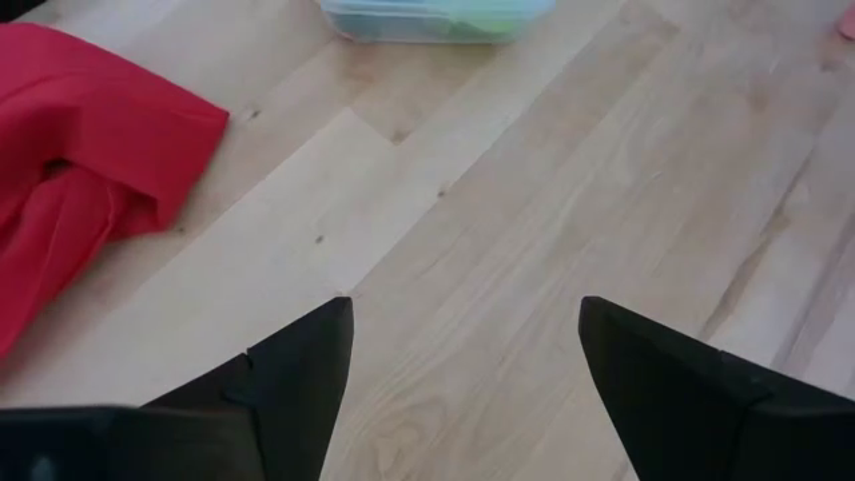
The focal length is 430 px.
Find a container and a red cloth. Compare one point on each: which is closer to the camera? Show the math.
Container: pixel (390, 22), depth ≈ 29.2 cm
Red cloth: pixel (94, 114), depth ≈ 22.7 cm
Depths: 22.7 < 29.2
Answer: red cloth
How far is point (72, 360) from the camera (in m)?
0.24
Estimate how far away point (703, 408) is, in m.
0.07
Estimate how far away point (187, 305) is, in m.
0.25
